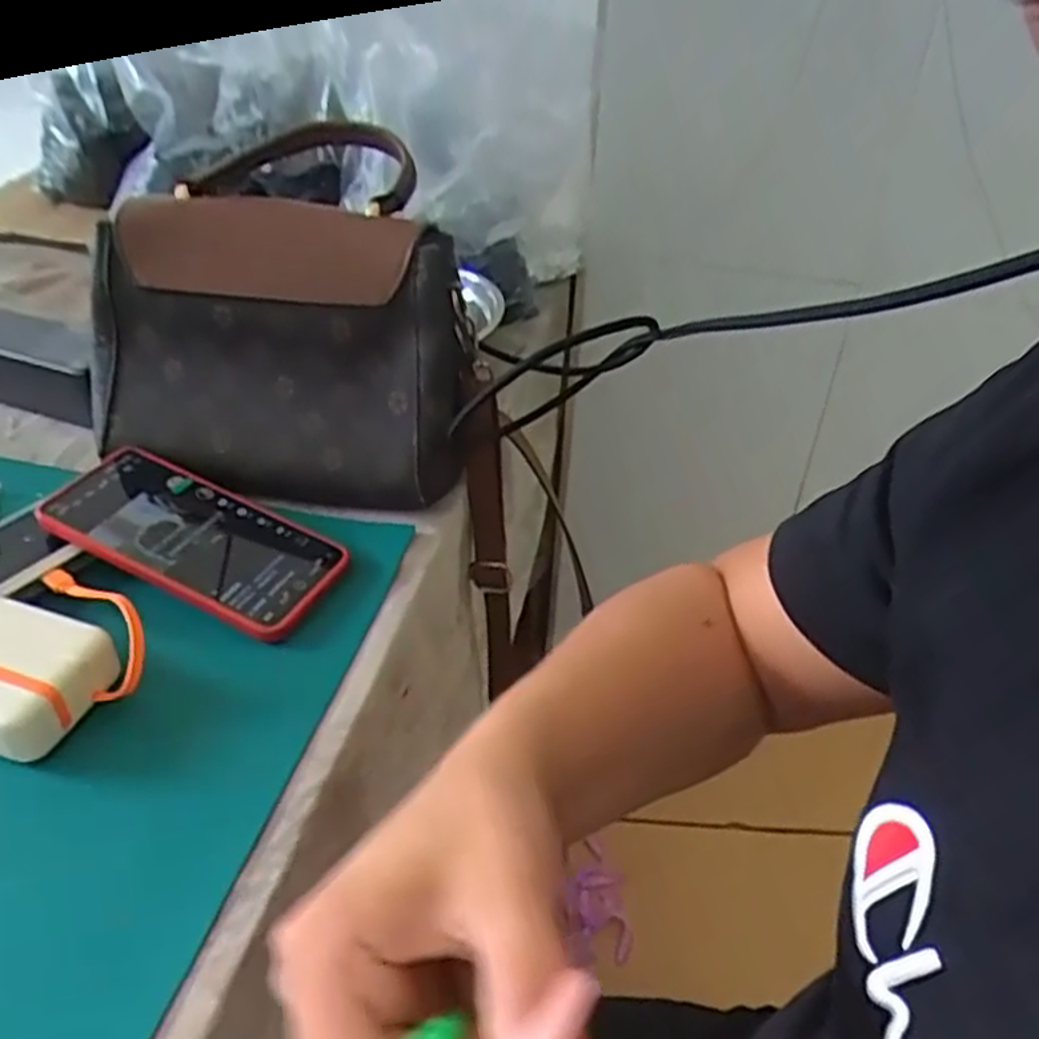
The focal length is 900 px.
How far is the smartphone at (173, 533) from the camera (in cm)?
50.0
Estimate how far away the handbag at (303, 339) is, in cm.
53.0
